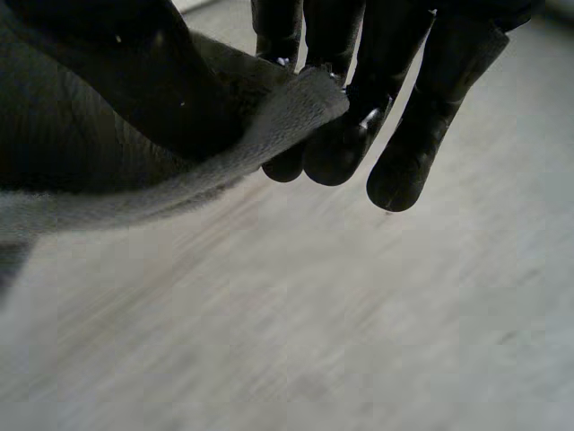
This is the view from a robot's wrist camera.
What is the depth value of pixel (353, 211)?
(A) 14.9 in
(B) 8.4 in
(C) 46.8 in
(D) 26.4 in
(D)
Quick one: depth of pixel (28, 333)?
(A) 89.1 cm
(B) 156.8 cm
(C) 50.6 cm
(C)
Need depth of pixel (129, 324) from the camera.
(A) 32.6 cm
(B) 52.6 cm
(B)
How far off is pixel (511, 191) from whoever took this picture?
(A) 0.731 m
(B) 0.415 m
(A)
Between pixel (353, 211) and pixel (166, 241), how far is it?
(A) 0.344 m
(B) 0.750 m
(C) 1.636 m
(A)
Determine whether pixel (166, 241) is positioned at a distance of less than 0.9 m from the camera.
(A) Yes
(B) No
(A)
